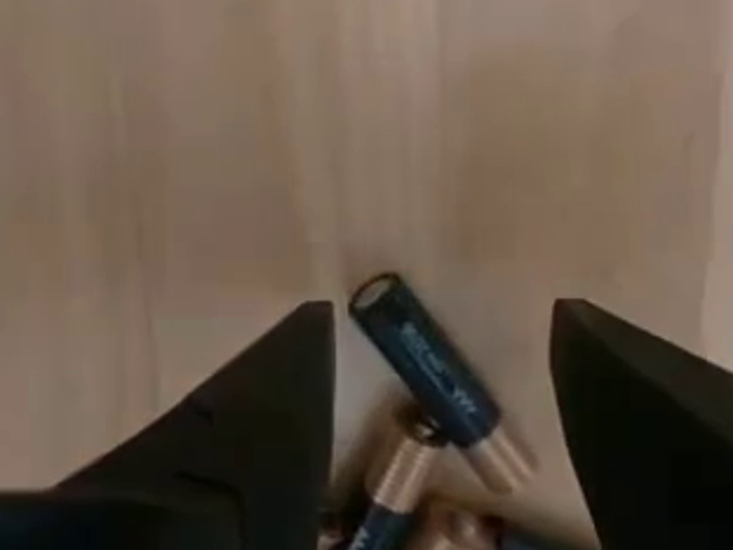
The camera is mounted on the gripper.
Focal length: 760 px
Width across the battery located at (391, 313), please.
10mm.
